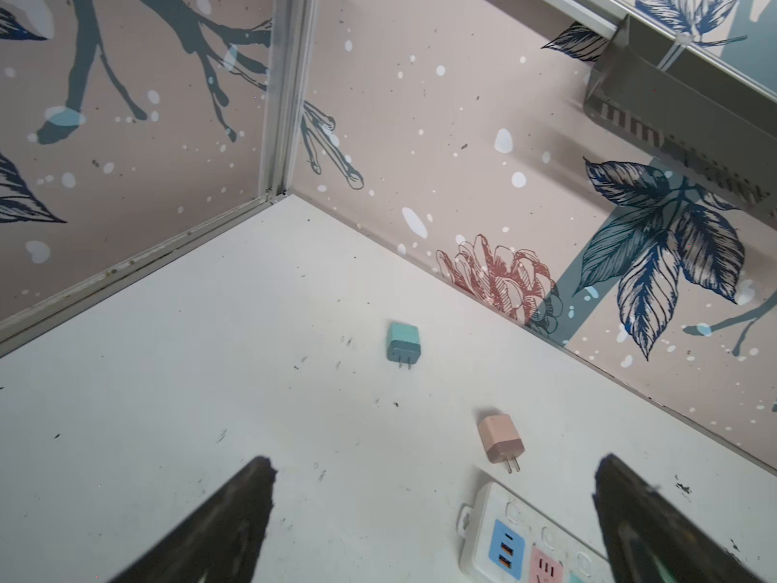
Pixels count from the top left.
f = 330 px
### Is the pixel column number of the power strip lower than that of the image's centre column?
no

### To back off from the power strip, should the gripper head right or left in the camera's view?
left

